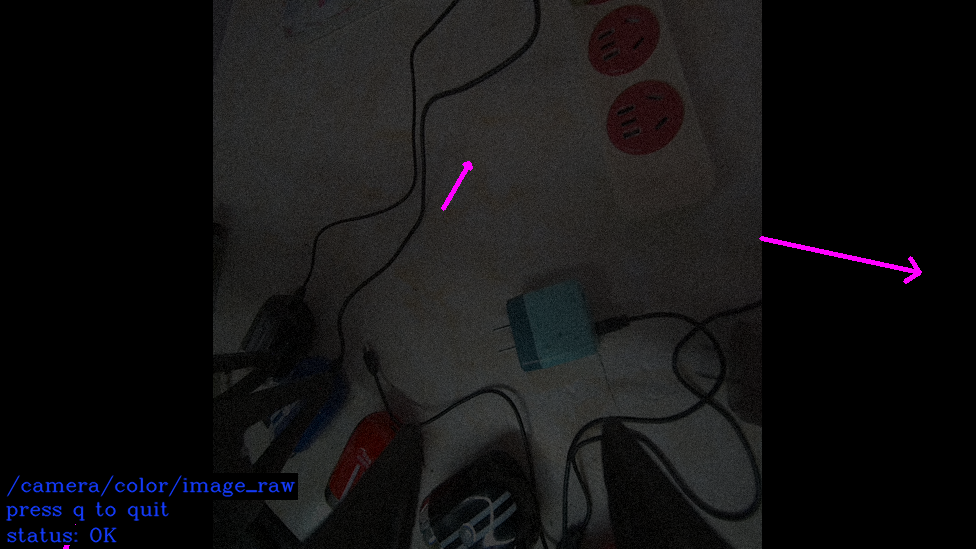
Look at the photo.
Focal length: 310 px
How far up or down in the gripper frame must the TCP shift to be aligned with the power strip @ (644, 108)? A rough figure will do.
8 cm up
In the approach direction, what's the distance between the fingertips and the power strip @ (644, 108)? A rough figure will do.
approximately 12 cm
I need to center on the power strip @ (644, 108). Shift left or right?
right
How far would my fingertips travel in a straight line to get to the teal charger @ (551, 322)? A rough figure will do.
approximately 9 cm
